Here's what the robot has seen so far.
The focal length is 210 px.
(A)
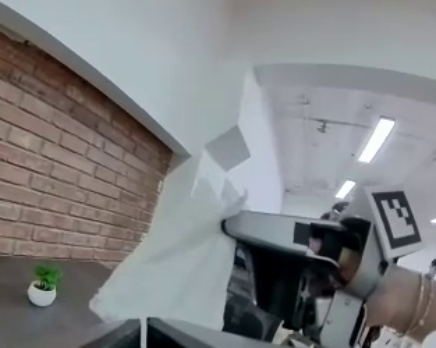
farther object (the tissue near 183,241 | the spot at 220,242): the spot at 220,242
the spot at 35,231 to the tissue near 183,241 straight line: 27 inches
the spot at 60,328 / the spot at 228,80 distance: 55 inches
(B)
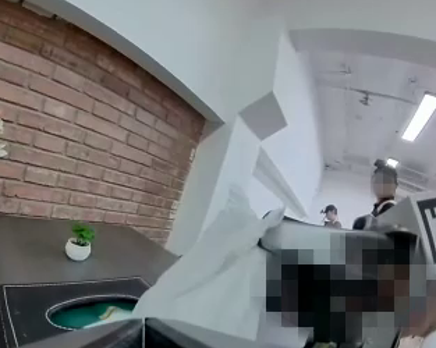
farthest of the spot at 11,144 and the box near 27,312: the spot at 11,144
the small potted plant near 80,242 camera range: 16 inches
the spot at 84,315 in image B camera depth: 6 inches
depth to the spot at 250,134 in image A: 56 inches
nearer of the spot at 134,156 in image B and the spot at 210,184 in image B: the spot at 134,156 in image B
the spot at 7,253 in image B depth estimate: 11 inches
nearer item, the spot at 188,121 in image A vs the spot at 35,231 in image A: the spot at 35,231 in image A
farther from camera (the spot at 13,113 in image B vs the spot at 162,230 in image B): the spot at 162,230 in image B
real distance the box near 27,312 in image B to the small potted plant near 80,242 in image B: 13 inches
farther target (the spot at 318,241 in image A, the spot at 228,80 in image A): the spot at 228,80 in image A
